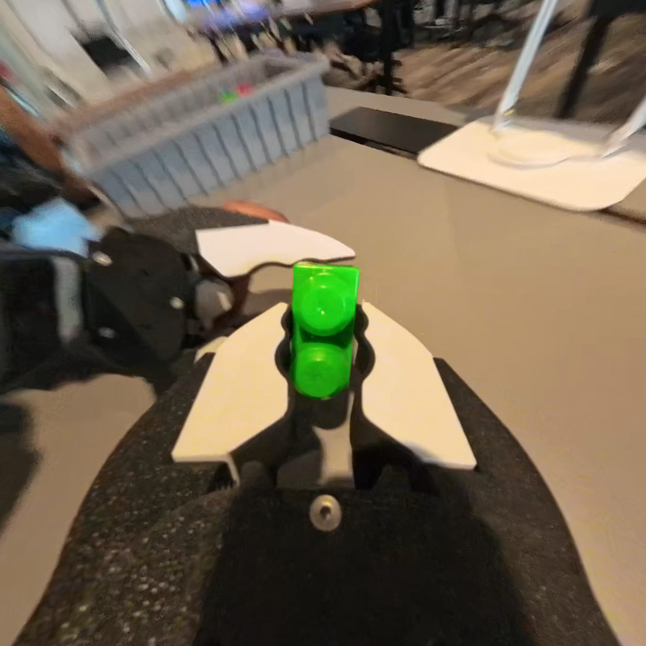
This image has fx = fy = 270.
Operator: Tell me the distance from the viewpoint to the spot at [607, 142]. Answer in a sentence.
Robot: From the viewpoint of this photo, the spot at [607, 142] is 312 mm away.
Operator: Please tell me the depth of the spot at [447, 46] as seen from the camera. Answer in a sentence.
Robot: The spot at [447, 46] is at a depth of 3279 mm.
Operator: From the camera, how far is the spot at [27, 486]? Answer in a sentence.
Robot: From the viewpoint of this photo, the spot at [27, 486] is 220 mm away.
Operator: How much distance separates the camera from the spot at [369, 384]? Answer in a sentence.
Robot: In this image, the depth of the spot at [369, 384] is roughly 83 mm.
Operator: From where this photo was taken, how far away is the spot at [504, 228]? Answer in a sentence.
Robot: The spot at [504, 228] lies at roughly 271 mm from the camera.
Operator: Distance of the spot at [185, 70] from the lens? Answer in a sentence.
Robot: From the viewpoint of this photo, the spot at [185, 70] is 1383 mm away.
